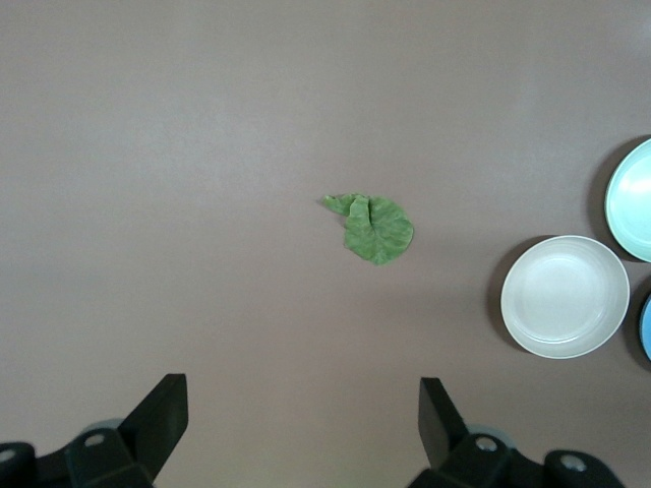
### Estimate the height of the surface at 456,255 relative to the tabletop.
0mm

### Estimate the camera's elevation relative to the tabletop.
625mm

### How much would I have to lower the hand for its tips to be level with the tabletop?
471mm

